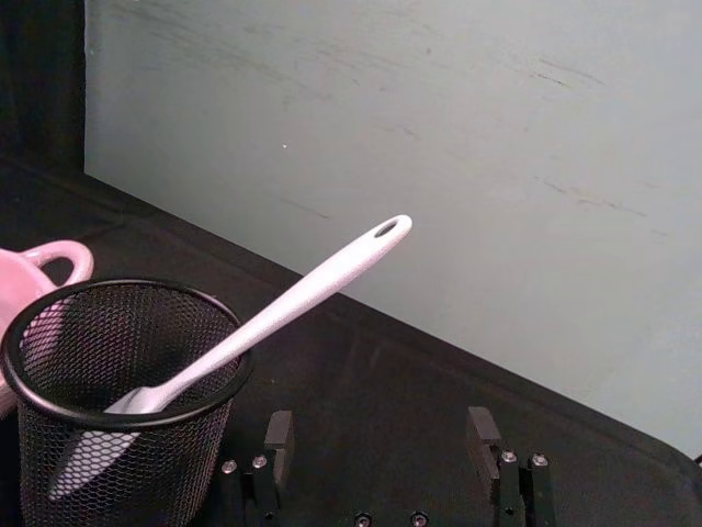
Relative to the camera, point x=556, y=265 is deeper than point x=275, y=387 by 0.337 m.
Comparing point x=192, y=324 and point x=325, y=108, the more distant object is point x=325, y=108.
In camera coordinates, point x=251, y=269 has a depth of 0.435 m.
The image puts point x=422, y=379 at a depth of 0.376 m.
